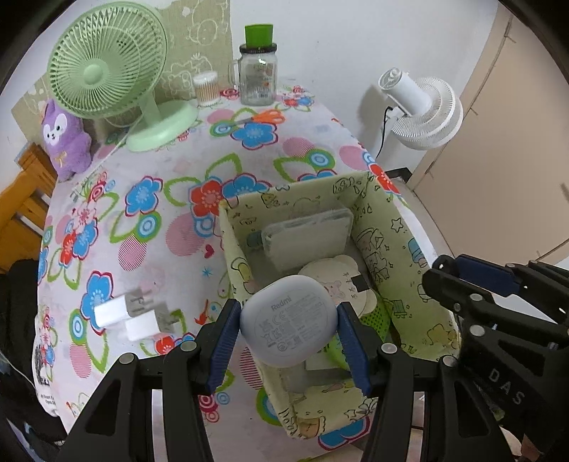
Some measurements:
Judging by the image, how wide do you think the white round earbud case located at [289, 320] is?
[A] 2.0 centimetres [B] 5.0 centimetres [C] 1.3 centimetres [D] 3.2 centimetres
B
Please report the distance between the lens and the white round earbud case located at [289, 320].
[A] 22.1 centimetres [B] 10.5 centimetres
B
